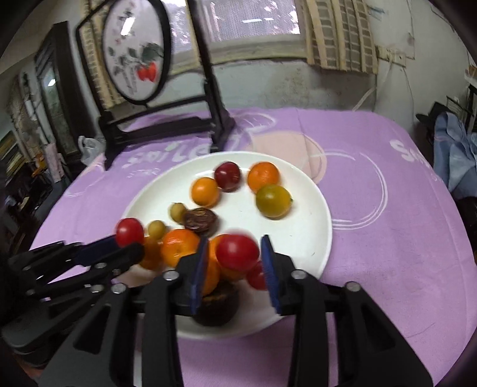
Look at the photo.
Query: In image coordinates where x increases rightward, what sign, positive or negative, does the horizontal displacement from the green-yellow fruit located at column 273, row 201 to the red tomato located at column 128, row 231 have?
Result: negative
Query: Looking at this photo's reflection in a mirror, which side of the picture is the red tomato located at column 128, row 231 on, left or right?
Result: right
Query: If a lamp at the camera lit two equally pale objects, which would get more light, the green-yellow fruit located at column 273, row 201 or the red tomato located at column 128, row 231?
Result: the red tomato
